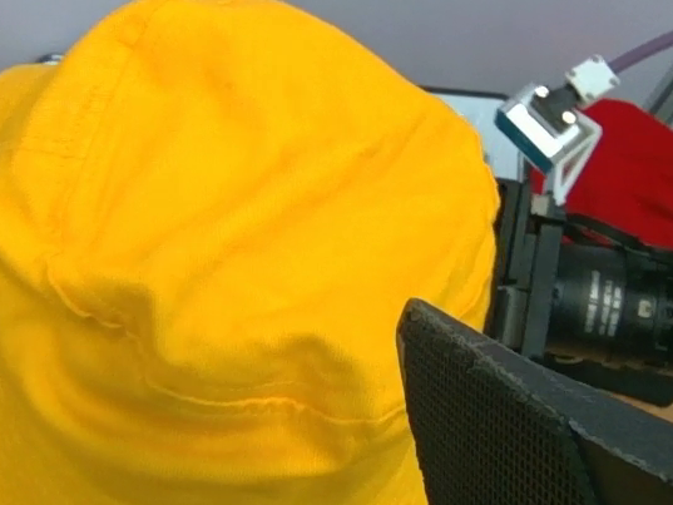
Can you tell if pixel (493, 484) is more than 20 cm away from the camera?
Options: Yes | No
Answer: No
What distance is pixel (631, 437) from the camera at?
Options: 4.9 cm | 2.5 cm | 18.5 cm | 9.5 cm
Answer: 9.5 cm
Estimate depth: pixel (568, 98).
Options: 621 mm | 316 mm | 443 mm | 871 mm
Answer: 443 mm
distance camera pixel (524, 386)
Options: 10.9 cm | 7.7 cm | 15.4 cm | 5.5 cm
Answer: 10.9 cm
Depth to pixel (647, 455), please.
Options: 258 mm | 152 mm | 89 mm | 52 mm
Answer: 89 mm
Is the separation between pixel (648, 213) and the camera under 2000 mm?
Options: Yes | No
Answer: Yes
